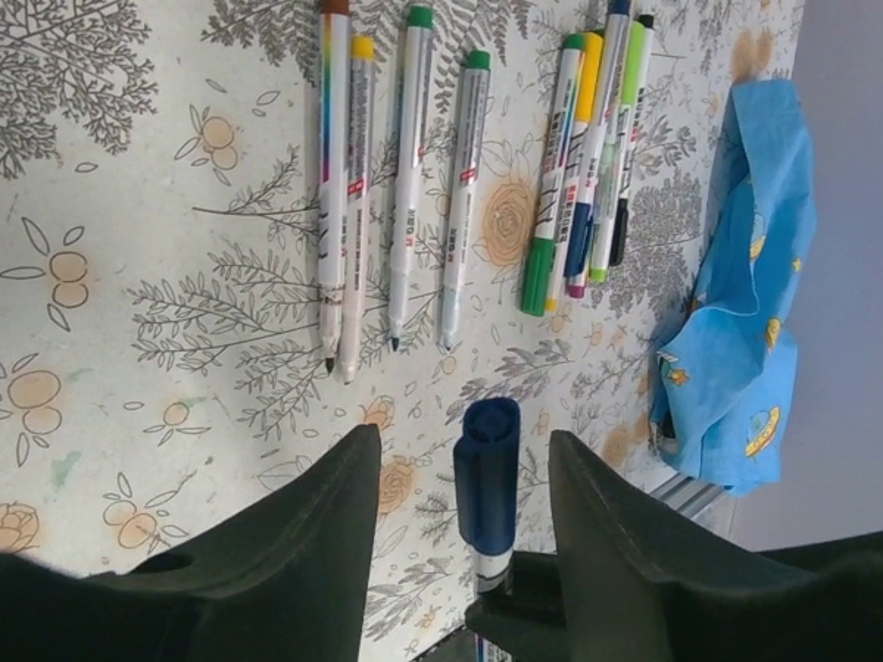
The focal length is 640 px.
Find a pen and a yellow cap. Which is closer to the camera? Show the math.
Pen: pixel (476, 77), depth ≈ 26.4 cm
Yellow cap: pixel (362, 44), depth ≈ 22.2 cm
Depths: 22.2 < 26.4
Closer: yellow cap
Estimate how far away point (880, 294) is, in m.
0.581
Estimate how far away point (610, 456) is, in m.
0.465
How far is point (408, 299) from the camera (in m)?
0.279
